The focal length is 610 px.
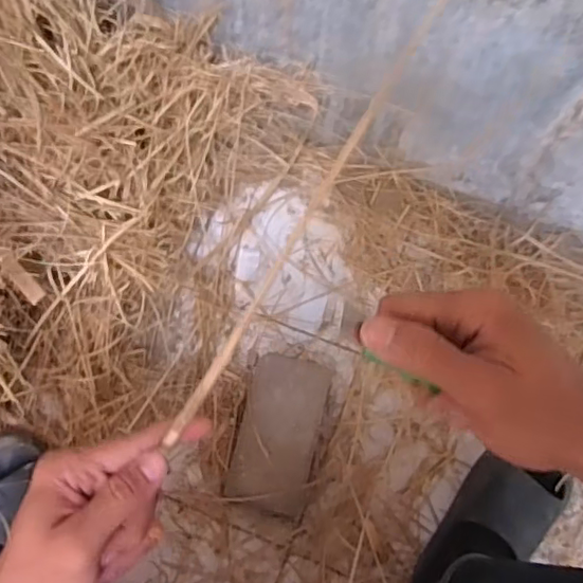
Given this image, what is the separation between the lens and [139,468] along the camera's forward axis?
1.048ft

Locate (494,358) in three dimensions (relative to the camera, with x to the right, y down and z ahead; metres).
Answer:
(0.093, 0.032, 0.286)

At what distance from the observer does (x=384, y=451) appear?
2.775 feet

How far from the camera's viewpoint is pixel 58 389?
2.808 feet

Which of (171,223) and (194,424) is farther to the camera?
(171,223)

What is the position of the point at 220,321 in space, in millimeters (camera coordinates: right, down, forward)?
(-109, 48, 911)

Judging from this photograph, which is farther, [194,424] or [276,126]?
[276,126]

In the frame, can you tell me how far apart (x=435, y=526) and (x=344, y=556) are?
0.13 metres

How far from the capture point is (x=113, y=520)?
0.995 feet

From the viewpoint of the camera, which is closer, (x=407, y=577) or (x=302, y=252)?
(x=407, y=577)

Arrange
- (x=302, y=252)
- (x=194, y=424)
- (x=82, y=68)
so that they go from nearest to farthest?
(x=194, y=424) < (x=82, y=68) < (x=302, y=252)

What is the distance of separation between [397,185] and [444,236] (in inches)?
4.53

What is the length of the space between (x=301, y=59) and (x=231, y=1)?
115mm

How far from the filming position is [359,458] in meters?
0.82

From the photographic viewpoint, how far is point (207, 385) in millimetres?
337

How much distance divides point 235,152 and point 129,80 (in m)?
0.19

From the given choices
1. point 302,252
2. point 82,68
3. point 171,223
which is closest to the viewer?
point 82,68

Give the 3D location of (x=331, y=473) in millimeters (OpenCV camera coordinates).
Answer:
(55, 257, 829)

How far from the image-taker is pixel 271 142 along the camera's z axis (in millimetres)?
981

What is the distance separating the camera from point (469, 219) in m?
0.96

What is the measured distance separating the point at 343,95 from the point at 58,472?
70.5cm

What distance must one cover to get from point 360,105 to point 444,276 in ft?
0.91

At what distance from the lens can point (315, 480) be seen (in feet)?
2.73
